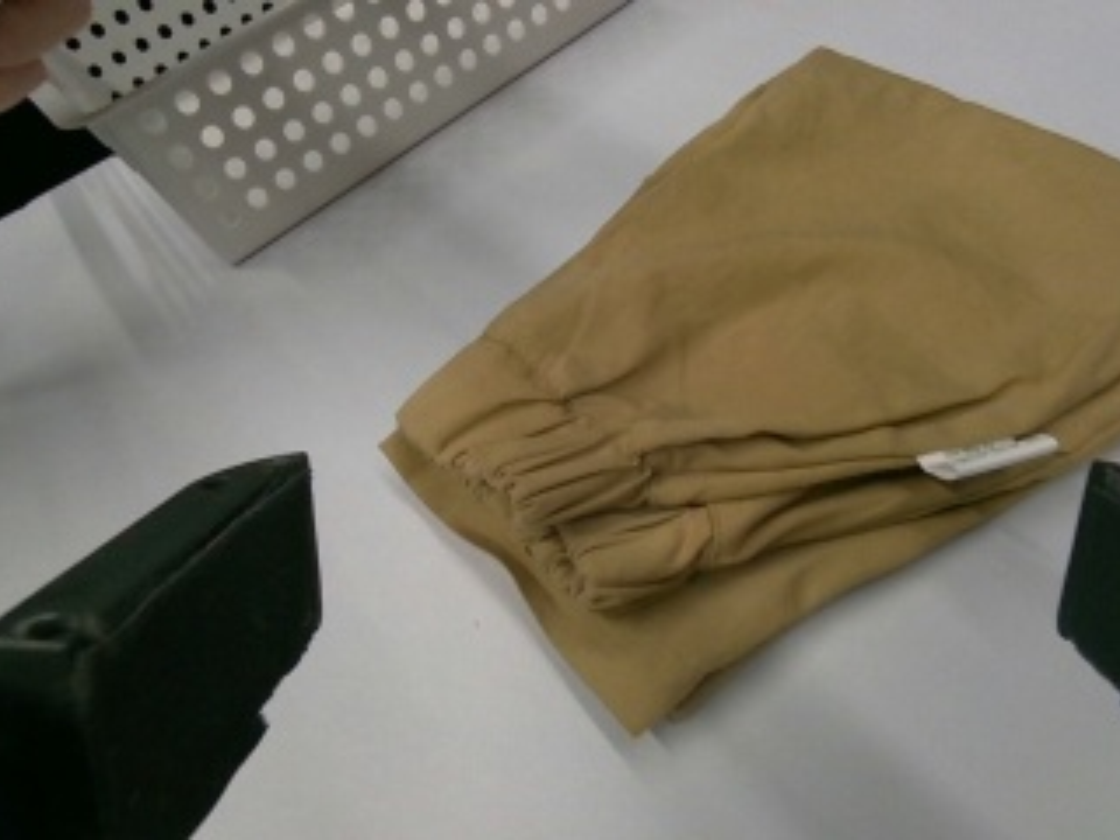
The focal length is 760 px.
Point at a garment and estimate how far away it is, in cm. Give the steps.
Position in the image: (848, 351)
Edges: (490, 556), (1106, 154)
Size in the image = √((1106 − 490)² + (556 − 154)²) = 736 px
Physical size ≈ 21.9 cm
Distance = focal length × physical size / size in the image = 760 × 21.9 / 736 = 22.6 cm
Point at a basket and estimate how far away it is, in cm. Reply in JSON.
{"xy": [306, 106], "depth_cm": 32.7}
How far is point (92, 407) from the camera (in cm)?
31.5
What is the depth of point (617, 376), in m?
0.222
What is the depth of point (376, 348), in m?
0.293
